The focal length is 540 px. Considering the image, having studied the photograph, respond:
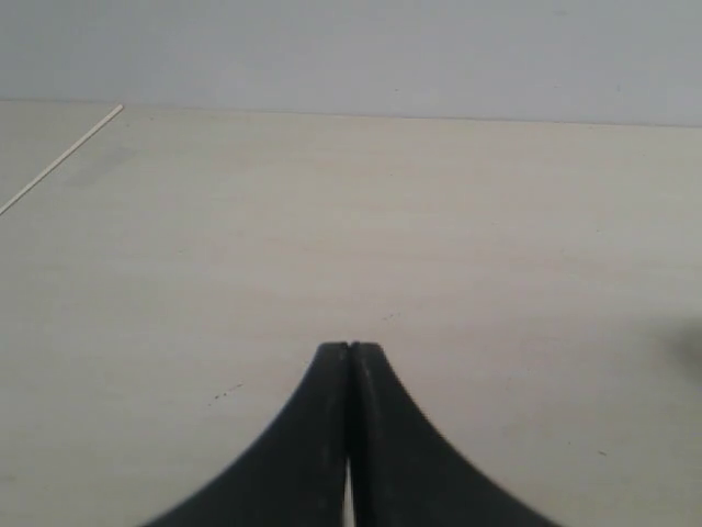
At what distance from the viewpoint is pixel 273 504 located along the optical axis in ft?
0.202

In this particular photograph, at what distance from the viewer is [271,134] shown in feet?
2.023

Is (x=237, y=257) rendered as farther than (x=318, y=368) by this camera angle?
Yes

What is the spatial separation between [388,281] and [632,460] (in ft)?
0.618

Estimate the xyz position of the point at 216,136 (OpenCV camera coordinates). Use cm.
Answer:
(-14.9, -11.5, 61.1)

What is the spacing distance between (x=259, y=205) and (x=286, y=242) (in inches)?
2.51

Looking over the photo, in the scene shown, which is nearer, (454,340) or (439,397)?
(439,397)

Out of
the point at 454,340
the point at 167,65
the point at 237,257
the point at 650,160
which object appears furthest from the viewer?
the point at 167,65

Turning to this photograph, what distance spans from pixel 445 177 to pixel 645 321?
0.228 m

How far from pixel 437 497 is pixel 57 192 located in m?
0.534

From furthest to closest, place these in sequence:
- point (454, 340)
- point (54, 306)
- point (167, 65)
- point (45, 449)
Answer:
point (167, 65) > point (54, 306) > point (454, 340) > point (45, 449)

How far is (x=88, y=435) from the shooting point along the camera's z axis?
301mm

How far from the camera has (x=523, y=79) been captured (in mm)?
615

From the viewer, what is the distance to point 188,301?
1.274 ft

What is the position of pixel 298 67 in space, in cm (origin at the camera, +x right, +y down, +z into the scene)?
(-5.8, -20.0, 63.2)

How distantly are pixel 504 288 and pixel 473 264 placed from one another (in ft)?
0.109

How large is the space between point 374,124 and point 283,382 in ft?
1.273

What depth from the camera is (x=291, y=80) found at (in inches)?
25.33

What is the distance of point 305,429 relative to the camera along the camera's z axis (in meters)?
0.081

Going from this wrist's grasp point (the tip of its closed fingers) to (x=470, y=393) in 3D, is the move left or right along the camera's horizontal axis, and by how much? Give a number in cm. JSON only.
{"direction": "right", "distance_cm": 7.1}

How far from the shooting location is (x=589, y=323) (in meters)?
0.371

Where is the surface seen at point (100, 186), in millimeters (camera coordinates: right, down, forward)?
(-237, -50, 520)

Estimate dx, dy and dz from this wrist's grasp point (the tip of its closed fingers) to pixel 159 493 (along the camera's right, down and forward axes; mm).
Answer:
(-97, 96, 154)

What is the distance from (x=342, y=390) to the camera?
0.094m

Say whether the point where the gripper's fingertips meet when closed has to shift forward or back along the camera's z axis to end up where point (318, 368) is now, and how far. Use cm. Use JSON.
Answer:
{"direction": "back", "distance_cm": 1.8}

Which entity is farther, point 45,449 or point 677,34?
point 677,34

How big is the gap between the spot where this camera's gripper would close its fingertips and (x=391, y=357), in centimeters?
23.1
